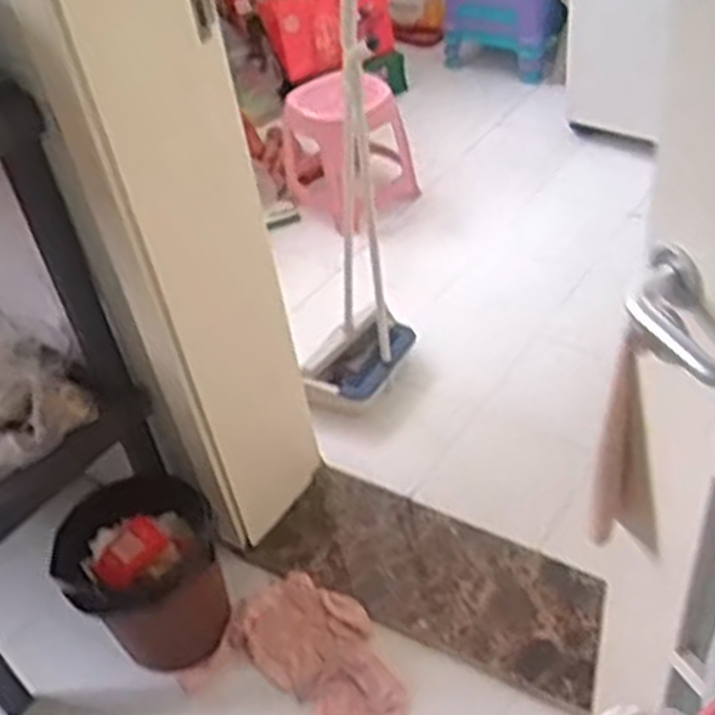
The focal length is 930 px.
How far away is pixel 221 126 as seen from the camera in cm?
153.6

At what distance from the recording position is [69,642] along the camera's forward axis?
1681 millimetres

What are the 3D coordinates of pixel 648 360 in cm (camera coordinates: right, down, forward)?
(27.9, 0.2, 86.5)

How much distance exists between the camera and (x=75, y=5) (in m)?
1.255

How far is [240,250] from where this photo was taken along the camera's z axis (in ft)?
5.330

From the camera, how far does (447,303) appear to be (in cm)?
247.0

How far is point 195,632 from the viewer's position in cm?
173.2

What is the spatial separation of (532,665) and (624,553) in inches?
26.68

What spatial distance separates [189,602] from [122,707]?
215mm

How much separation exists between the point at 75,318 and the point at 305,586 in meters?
0.637

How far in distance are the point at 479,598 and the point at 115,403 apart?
77.1cm

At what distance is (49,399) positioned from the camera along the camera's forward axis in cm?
155.7

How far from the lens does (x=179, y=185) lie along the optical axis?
147.3 centimetres

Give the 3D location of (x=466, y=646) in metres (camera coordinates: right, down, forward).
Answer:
(0.207, 0.549, 1.709)

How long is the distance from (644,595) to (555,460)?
1.010 metres

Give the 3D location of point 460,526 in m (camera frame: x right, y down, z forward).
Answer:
(0.222, 0.361, 1.946)

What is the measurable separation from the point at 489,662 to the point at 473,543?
29.7cm

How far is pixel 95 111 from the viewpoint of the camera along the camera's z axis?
1327mm
